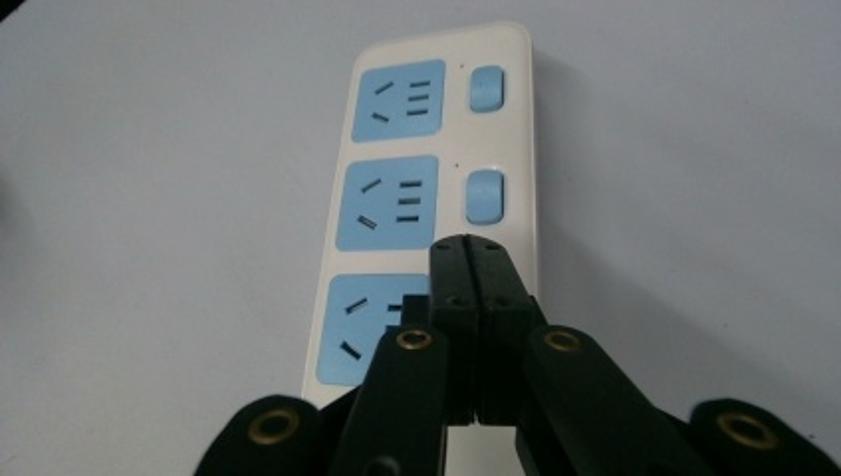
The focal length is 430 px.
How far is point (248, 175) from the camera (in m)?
0.208
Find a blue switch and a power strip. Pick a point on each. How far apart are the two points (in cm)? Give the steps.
Blue switch: pixel (486, 183), depth ≈ 13.6 cm
Power strip: pixel (433, 183), depth ≈ 14.3 cm
Gap across the image ≈ 1.7 cm
Depth gap = 14.3 − 13.6 = 0.7 cm
Distance = √(gap across the image² + depth gap²) = √(1.7² + 0.7²) = 1.8 cm
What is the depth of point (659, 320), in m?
0.136
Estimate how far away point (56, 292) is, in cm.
21.9
